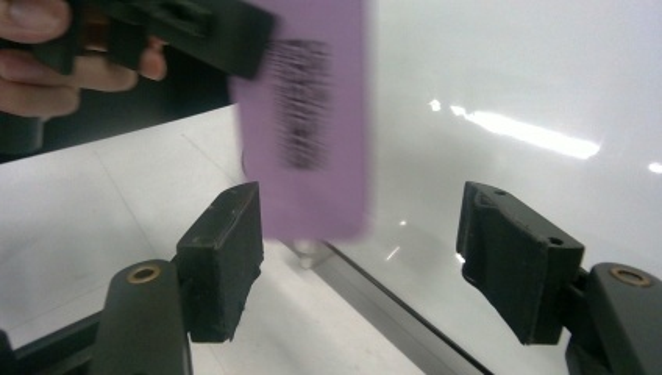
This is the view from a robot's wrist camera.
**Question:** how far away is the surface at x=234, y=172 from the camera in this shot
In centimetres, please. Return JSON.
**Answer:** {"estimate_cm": 35.6}

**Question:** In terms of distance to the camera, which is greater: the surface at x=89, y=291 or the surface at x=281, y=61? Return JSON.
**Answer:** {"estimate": "surface at x=89, y=291"}

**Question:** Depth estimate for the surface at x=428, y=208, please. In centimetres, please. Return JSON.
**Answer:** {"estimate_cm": 19.2}

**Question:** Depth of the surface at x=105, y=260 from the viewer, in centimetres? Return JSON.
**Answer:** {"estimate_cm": 25.3}

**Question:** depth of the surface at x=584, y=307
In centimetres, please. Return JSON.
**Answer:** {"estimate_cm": 6.2}

